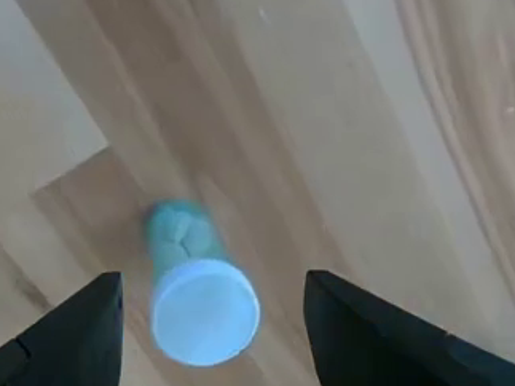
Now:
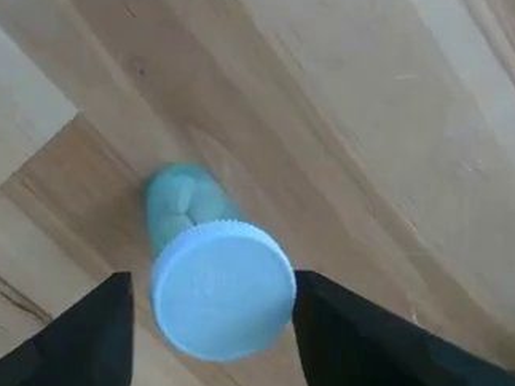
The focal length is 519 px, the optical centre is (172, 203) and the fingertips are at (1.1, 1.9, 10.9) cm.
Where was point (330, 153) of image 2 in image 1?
[307, 212]
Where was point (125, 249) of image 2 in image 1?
[124, 261]
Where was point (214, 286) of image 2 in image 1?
[202, 309]
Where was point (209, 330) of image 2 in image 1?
[189, 342]
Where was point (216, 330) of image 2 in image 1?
[194, 343]
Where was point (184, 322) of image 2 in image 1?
[171, 335]
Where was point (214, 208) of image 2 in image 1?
[205, 242]
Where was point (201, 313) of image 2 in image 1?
[185, 329]
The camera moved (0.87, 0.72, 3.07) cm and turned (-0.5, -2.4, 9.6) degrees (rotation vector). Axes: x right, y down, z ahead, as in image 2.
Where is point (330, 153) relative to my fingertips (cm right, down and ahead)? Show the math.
Same point in image 1: (307, 212)
Lens distortion: small
Corrected for the turn = (307, 212) rotated by (0.5, 2.4, -9.6) degrees = (330, 183)
Disparity in y = 183 - 153 = 30 px
Pixels from centre = 183 - 203 = -20 px
Depth = (focal length * move down - pixels from centre * move ahead) / disparity = (519 * 0.72 - (-20) * 3.07) / 30 = (373.68 - (-61.4)) / 30 = 435.08 / 30 = 14.5 cm
Right of the camera = (x - centre x) * depth / focal length = (330 - 172) * 14.5 / 519 = 4.4 cm
Down from the camera = (y - centre y) * depth / focal length = (153 - 203) * 14.5 / 519 = -1.4 cm
Offset = (right, down, depth) - fingertips = (4.4, -1.4, 14.5) - (1.1, 1.9, 10.9) = (3.3, -3.3, 3.6) cm
Is that point where the fingertips would close? no
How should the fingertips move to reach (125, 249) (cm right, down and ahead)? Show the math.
Same point in image 1: (124, 261)
Lens distortion: small
Corrected for the turn = (124, 261) rotated by (0.5, 2.4, -9.6) degrees = (156, 262)
Disparity in x = 156 - 125 = 31 px
Pixels from centre = 156 - 172 = -16 px
Depth = (focal length * move right - pixels from centre * move ahead) / disparity = (519 * 0.87 - (-16) * 3.07) / 31 = (451.53 - (-49.12)) / 31 = 500.65 / 31 = 16.1 cm
Right of the camera = (x - centre x) * depth / focal length = (125 - 172) * 16.1 / 519 = -1.5 cm
Down from the camera = (y - centre y) * depth / focal length = (249 - 203) * 16.1 / 519 = 1.4 cm
Offset = (right, down, depth) - fingertips = (-1.5, 1.4, 16.1) - (1.1, 1.9, 10.9) = (-2.6, -0.5, 5.2) cm
Is that point where the fingertips would close? no
